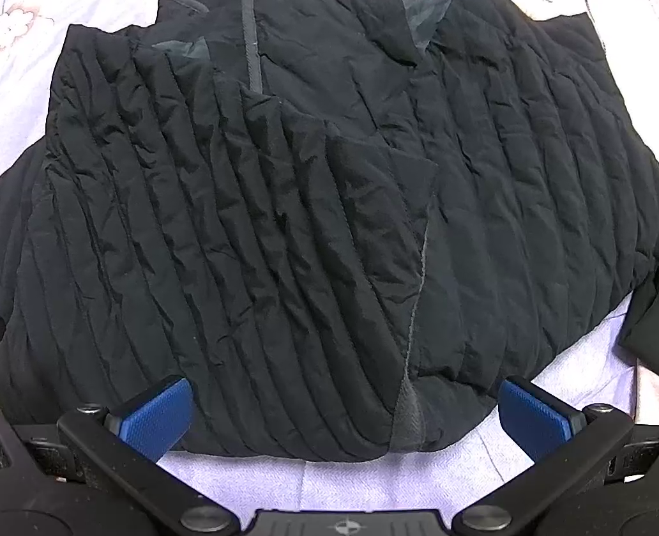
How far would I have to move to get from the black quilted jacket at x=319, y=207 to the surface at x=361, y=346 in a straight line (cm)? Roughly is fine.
7 centimetres

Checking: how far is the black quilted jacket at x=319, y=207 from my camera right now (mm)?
Roughly 229 millimetres from the viewpoint.

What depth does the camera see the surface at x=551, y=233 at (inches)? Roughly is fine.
The camera is 11 inches from the surface at x=551, y=233.

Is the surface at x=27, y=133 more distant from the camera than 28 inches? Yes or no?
no

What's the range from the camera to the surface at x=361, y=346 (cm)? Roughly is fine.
The surface at x=361, y=346 sits about 24 centimetres away.

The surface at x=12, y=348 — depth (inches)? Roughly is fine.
I'd say 10 inches.

